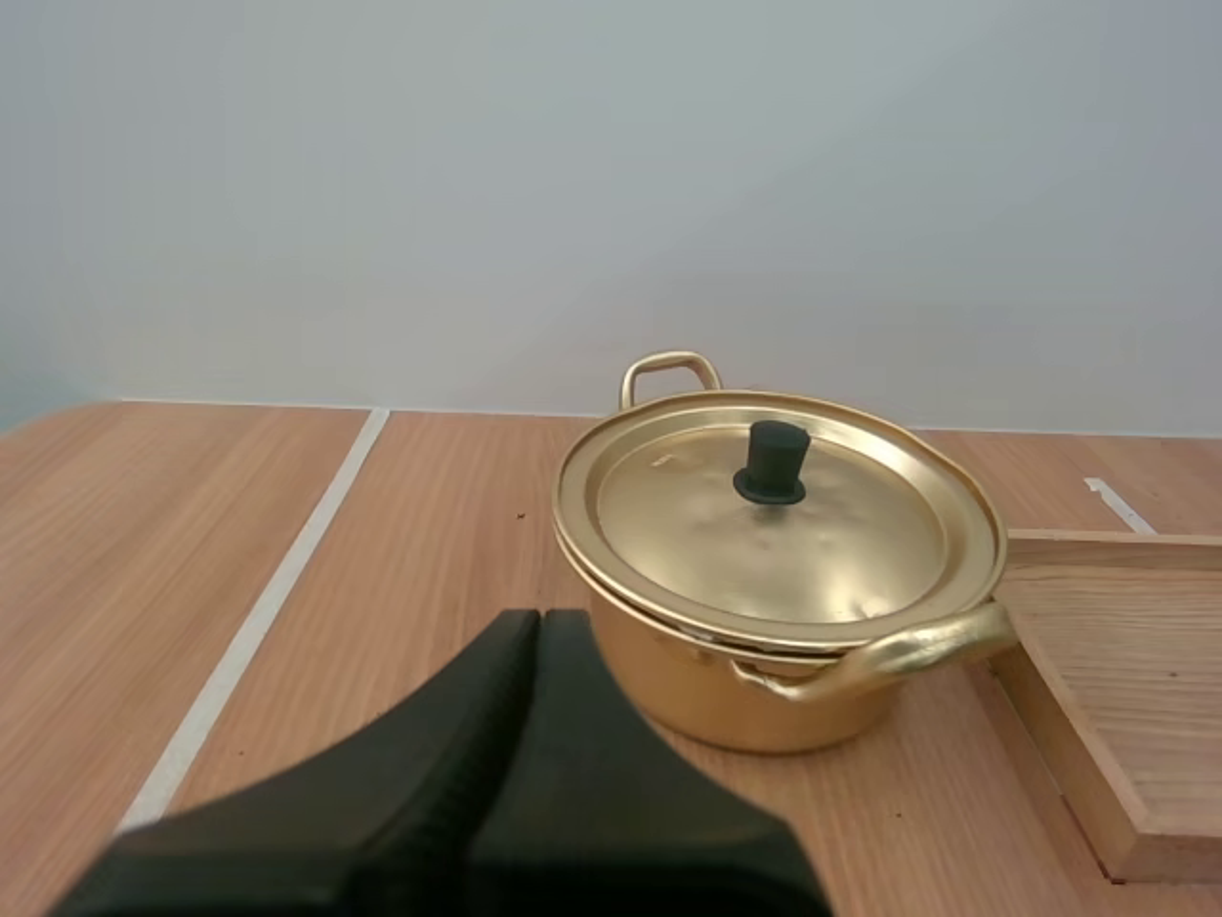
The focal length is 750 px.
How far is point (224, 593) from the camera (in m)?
0.343
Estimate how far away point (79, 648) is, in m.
0.311
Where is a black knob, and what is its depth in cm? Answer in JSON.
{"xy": [778, 465], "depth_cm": 27.6}
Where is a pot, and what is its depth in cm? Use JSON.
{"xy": [755, 677], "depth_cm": 23.2}
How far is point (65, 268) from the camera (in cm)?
45.4
